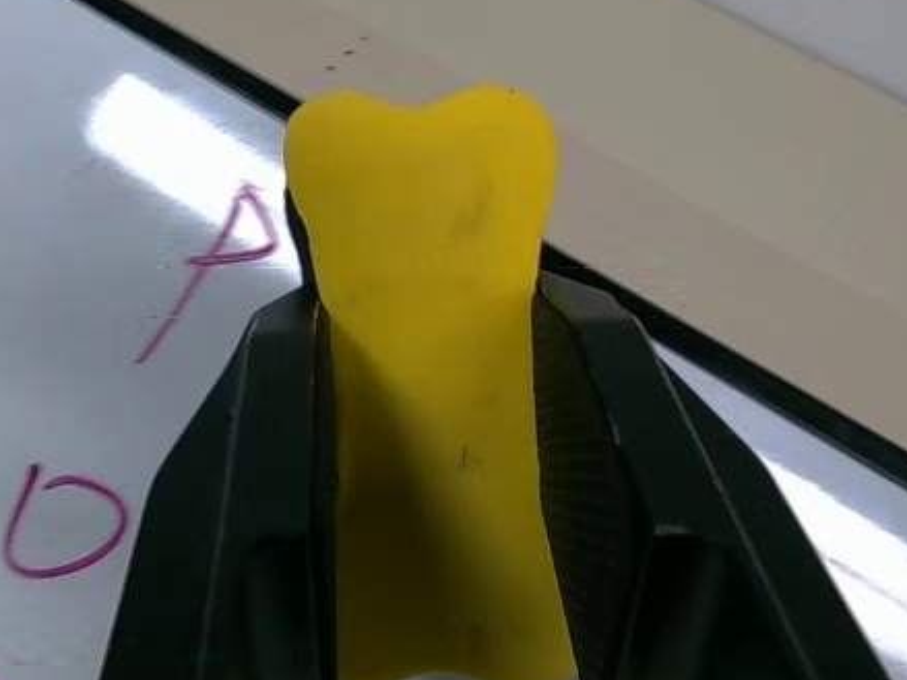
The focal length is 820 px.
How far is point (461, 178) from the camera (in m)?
0.093
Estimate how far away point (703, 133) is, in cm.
13.8
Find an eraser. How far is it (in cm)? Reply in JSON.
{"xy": [428, 360], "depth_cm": 9.0}
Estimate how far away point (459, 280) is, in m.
0.091
